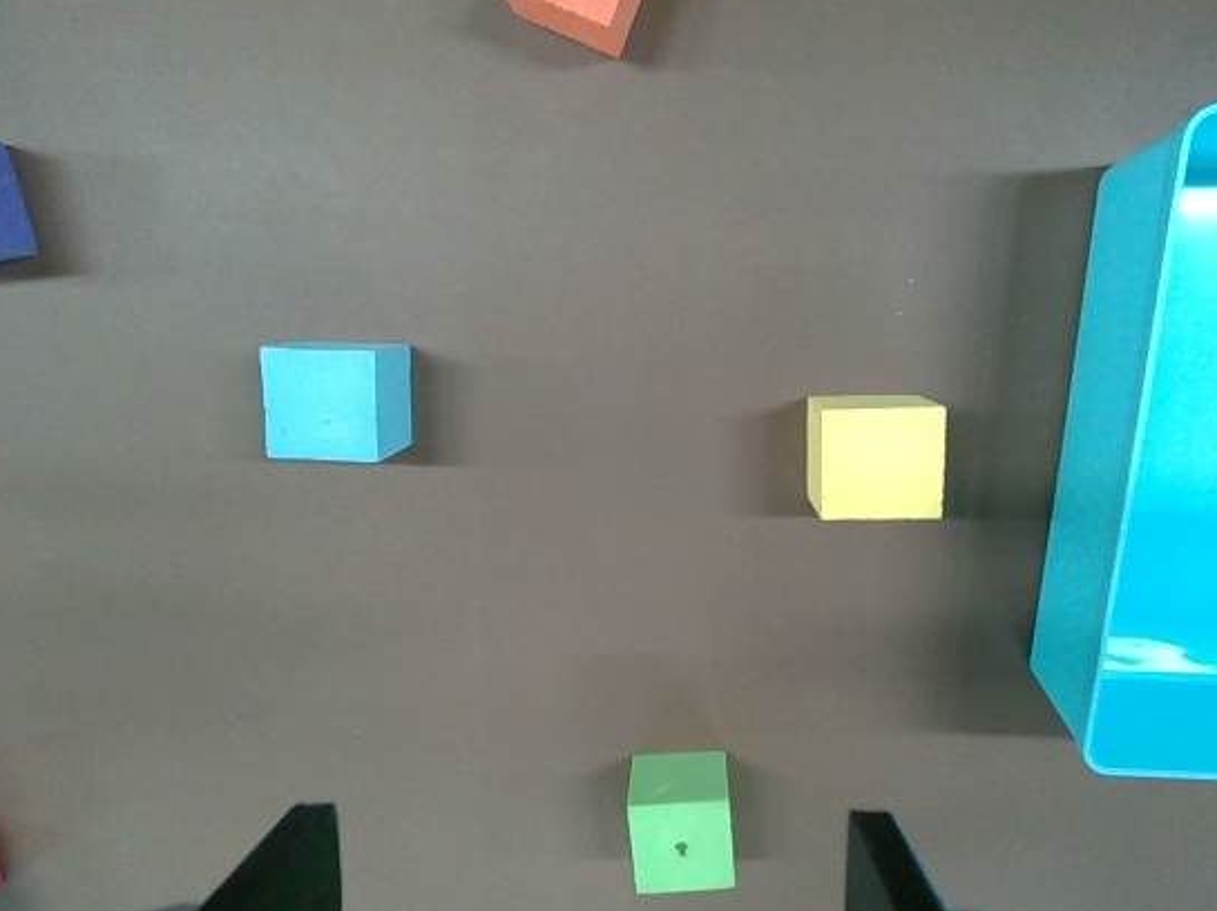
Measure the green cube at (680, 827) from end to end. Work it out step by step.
Actual size: about 8.1 cm
Edges: (675, 753), (685, 891)
Size in pixels = sqrt((685 - 675)^2 + (891 - 753)^2) = 138 px
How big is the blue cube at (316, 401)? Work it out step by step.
Actual size: about 7.7 cm
Edges: (264, 401), (411, 401)
Size in pixels = 411 - 264 = 147 px
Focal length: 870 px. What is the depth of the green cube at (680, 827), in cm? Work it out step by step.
Depth = focal length * actual size / size in pixels = 870 * 8.1 / 138 = 51.1 cm
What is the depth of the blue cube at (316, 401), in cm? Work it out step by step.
Depth = focal length * actual size / size in pixels = 870 * 7.7 / 147 = 45.6 cm
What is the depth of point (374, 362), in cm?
44.9
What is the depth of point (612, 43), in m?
0.439
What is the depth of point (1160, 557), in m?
0.516
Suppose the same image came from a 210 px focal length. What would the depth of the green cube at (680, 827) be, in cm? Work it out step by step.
Depth = focal length * actual size / size in pixels = 210 * 8.1 / 138 = 12.3 cm
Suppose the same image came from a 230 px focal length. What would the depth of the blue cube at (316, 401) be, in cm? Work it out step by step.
Depth = focal length * actual size / size in pixels = 230 * 7.7 / 147 = 12.0 cm
